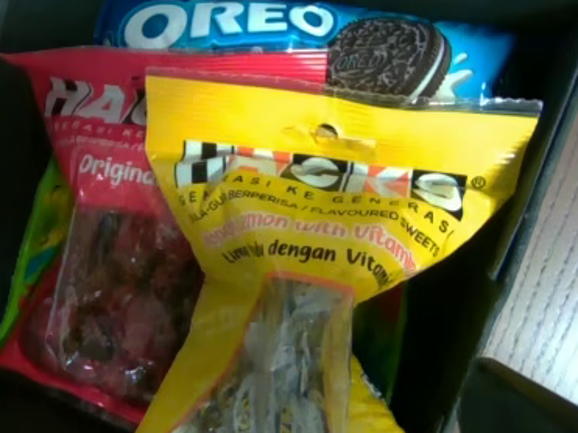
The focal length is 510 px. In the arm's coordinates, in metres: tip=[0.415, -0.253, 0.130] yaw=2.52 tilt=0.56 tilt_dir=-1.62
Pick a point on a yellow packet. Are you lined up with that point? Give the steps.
Yellow packet: pixel (331, 190)
Spot straight below the gripper: (272, 329)
Offset right in the picture: about 0.014 m
Offset up in the picture: about 0.038 m
Picture right, in the arm's axes = (cos(yaw), sin(yaw)) = (cos(2.52), sin(2.52)) = (-0.813, 0.582)
Picture up, in the arm's axes = (-sin(yaw), cos(yaw)) = (-0.582, -0.813)
Move = offset right * picture right + offset up * picture up = 0.014 * (-0.813, 0.582) + 0.038 * (-0.582, -0.813) = (-0.033, -0.023) m
Goal = tip + move = (0.415, -0.253) + (-0.033, -0.023) = (0.382, -0.276) m
Distance to move = sqrt((-0.033)^2 + (-0.023)^2) = 0.040 m
Lined up (within 0.02 m)? 0.040 >= 0.02, so no
